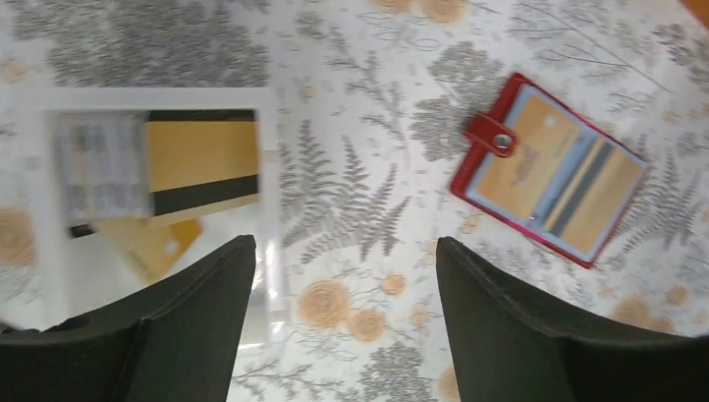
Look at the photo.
Looking at this photo, is the spot at (650, 20) farther from the camera than the spot at (552, 397)?
yep
Next, the distance between the spot at (364, 120) and the spot at (307, 225). Report lengths in centimetres.
8.7
Where along the depth axis is the spot at (606, 121), counting from the camera (centimetres)?
34.4
Tell me how far into the scene the spot at (284, 374) sits, measured from the camera. Report lengths in centimetres.
33.2
